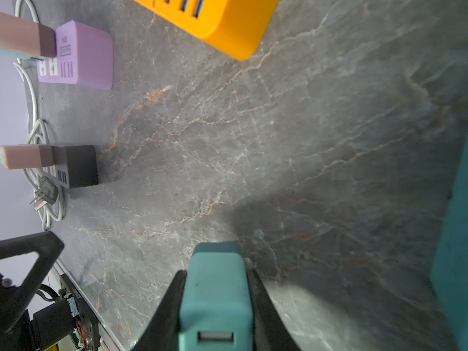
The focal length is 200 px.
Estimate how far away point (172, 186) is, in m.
0.156
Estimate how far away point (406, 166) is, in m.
0.069
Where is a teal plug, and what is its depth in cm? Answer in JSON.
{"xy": [216, 317], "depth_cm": 6.5}
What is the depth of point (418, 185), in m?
0.068
